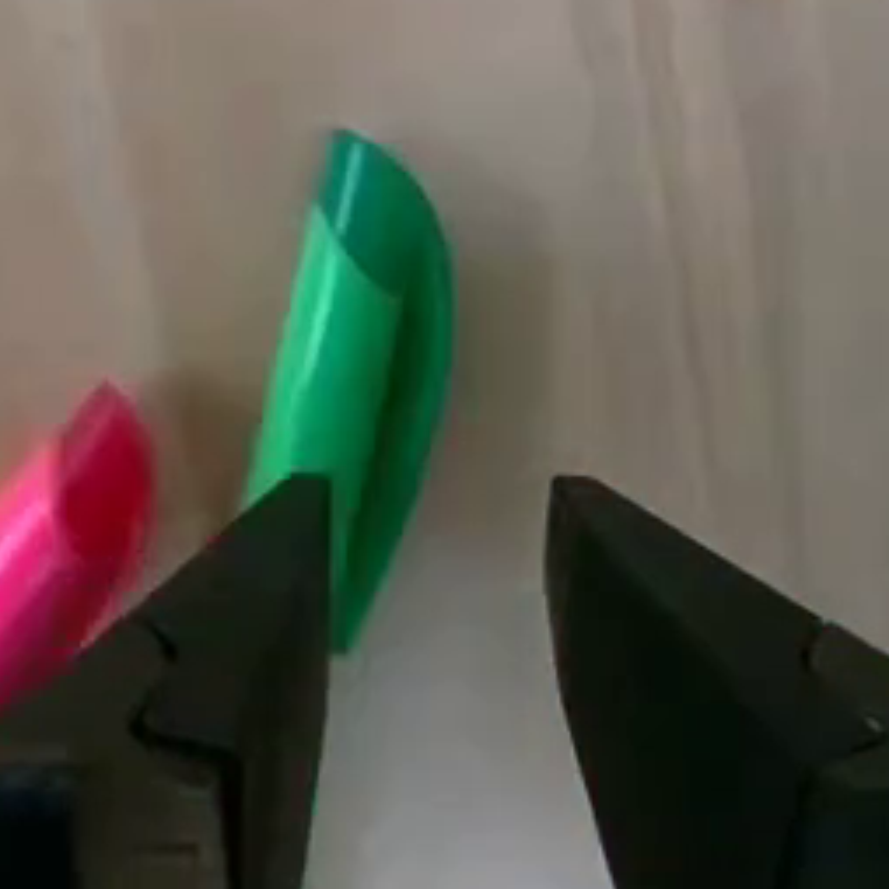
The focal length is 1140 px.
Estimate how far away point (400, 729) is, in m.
0.128
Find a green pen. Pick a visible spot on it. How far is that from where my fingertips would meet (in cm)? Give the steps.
Where the fingertips would meet: at (459, 534), depth: about 11.0 cm
Green pen: at (358, 379), depth: about 11.1 cm
Forward = object depth - fingertip depth = 11.1 - 11.0 = 0.1 cm
Right of the fingertips: about -1.0 cm
Down from the fingertips: about -1.5 cm
Total distance = sqrt(forward^2 + right^2 + down^2) = sqrt(0.1^2 + (-1.0)^2 + (-1.5)^2) = 1.8 cm
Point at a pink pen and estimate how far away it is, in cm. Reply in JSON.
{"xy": [8, 607], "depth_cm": 11.1}
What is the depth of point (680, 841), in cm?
7.5
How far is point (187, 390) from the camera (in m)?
0.118
